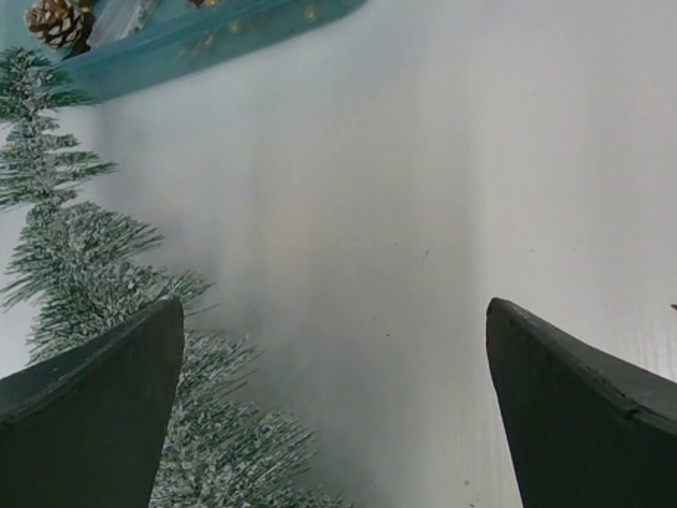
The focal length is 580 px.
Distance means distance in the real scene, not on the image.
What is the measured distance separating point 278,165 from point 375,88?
0.290 ft

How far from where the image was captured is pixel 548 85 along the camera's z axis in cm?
36.8

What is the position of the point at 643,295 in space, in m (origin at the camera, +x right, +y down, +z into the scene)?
(0.174, 0.024, 0.328)

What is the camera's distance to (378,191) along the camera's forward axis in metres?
0.39

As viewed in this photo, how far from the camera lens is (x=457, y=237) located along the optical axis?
1.207 feet

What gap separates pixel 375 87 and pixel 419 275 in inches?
5.48

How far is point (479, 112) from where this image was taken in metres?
0.38

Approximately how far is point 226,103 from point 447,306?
0.755ft

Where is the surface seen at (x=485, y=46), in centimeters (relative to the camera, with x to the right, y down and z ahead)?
(9.8, -14.1, 38.7)

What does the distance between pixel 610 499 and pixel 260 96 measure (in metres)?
0.40

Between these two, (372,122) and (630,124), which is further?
(372,122)

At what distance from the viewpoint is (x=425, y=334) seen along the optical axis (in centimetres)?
36.3

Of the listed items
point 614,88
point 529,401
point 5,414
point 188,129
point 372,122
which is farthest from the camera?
point 188,129

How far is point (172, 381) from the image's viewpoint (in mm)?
140

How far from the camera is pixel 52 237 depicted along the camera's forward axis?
1.134 feet

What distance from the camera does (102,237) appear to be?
35.1 centimetres

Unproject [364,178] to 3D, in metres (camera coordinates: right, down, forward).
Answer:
(0.016, -0.052, 0.395)

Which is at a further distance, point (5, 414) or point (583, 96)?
point (583, 96)

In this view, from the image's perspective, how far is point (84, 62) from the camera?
387 millimetres

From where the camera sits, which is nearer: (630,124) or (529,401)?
(529,401)

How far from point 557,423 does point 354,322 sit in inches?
10.94

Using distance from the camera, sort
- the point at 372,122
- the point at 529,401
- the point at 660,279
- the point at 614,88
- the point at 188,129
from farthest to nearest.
the point at 188,129 → the point at 372,122 → the point at 614,88 → the point at 660,279 → the point at 529,401

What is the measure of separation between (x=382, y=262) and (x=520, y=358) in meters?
0.26
